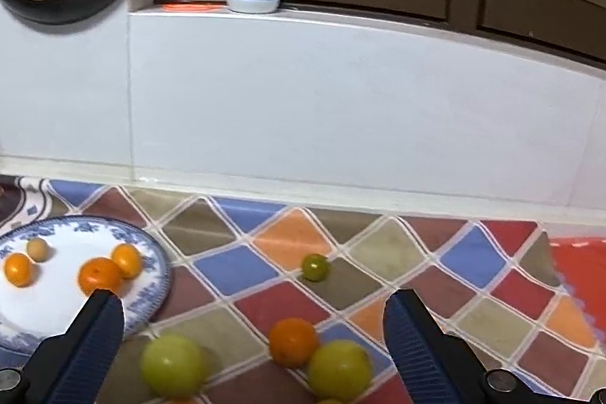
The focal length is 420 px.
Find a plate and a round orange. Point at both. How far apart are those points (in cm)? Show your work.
Plate: pixel (12, 317), depth ≈ 33.0 cm
Round orange: pixel (295, 341), depth ≈ 30.4 cm
Offset in the image plane ≈ 25.3 cm
Depth offset = 33.0 − 30.4 = 2.6 cm
Total distance = √(offset in the image plane² + depth offset²) = √(25.3² + 2.6²) = 25.4 cm
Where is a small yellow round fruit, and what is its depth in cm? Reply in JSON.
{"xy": [39, 249], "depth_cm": 40.3}
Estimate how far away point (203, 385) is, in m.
0.295
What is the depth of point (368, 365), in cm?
27.4
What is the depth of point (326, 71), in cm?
43.7
